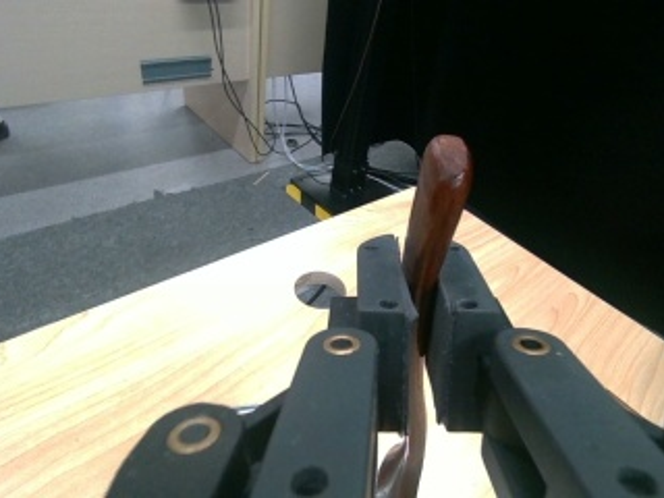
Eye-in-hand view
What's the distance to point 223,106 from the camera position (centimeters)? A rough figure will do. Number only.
174
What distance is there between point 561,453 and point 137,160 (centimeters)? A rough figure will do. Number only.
176
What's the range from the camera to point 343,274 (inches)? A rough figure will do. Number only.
18
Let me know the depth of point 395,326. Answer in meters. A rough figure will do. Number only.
0.08
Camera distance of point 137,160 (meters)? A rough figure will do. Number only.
1.63
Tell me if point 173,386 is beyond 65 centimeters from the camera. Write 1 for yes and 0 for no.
0
